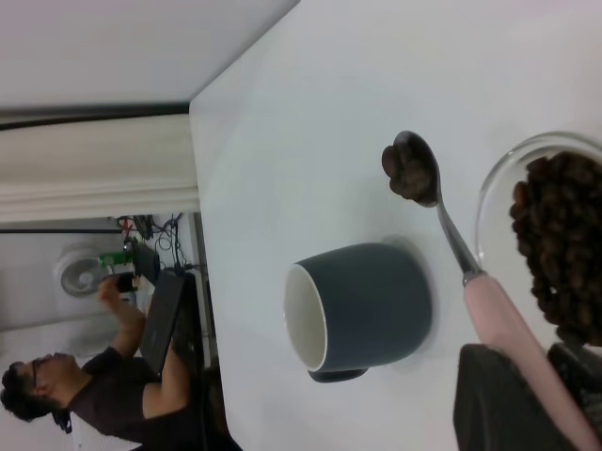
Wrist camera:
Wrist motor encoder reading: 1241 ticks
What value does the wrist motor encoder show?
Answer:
1241 ticks
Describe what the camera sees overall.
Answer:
A white table holds a dark mug lying on its side and a clear container of dark brown beans, with a pink-handled spoon carrying some beans above it. A person wearing glasses is in the background at the left, and the view is tilted.
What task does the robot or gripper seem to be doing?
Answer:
Scooping beans with a spoon
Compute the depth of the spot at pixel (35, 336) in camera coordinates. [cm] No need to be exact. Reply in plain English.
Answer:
The spot at pixel (35, 336) has a depth from the camera of 300 centimeters.
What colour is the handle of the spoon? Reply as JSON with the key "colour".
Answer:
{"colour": "pink"}
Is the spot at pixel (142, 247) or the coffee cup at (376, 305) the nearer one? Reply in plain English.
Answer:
Of the spot at pixel (142, 247) and the coffee cup at (376, 305), nearest the camera position is the coffee cup at (376, 305).
